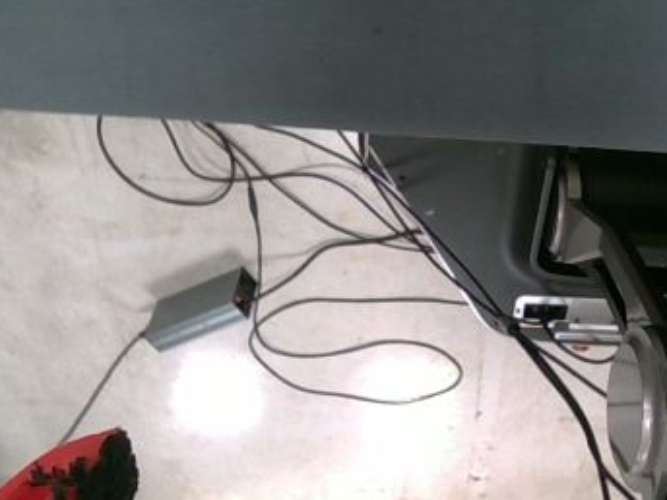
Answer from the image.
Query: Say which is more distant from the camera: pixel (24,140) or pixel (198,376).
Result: Pixel (198,376)
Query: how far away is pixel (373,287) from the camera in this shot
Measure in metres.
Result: 1.43 m
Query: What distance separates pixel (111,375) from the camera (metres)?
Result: 1.67 m
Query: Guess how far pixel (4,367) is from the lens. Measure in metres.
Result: 1.70 m
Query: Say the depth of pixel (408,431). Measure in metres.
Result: 1.67 m
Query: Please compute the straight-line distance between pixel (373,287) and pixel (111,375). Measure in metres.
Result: 0.62 m
